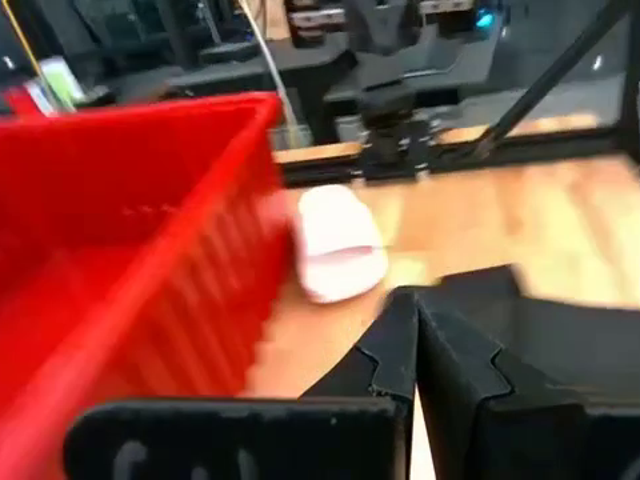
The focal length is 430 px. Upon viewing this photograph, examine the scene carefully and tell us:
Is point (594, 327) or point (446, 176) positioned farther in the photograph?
point (446, 176)

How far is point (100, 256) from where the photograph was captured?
689 millimetres

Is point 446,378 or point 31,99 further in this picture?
point 31,99

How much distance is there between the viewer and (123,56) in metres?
3.737

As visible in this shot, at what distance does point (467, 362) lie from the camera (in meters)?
0.069

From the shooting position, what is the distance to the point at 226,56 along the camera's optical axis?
1.227 metres

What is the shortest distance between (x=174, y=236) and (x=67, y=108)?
92.98 inches

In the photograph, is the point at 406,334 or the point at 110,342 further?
the point at 110,342

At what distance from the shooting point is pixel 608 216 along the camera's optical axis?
0.538m

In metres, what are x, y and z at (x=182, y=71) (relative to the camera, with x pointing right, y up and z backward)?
(-0.367, 0.453, -1.203)

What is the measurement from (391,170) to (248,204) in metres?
0.349

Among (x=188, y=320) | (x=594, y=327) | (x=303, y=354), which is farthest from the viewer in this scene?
(x=303, y=354)

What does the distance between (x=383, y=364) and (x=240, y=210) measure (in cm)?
37.2

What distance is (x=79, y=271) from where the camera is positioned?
0.672 m

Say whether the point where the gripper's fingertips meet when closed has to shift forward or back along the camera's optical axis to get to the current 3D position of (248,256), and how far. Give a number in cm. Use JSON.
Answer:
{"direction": "forward", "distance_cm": 33.8}

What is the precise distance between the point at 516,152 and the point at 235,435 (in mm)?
755

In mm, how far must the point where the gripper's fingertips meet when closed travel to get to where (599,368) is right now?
312

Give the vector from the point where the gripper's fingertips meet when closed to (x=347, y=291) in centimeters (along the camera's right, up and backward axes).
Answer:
(1.2, -4.1, -40.9)

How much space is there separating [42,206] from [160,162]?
211 millimetres

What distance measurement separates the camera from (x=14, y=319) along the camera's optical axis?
23.71 inches

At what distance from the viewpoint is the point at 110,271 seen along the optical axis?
65.6 cm

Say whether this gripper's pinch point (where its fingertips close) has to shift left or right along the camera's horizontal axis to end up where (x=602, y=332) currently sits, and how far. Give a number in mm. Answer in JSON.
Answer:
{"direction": "right", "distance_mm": 233}

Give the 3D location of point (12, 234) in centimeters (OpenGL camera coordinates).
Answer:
(-44.5, 0.9, -67.4)

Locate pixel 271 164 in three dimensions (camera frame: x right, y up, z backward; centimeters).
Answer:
(-5.6, 9.0, -52.5)

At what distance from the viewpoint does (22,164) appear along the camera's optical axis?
630 millimetres

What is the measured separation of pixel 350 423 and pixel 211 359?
34.9cm

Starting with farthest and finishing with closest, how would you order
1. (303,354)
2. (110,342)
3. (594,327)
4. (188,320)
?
(303,354)
(594,327)
(188,320)
(110,342)
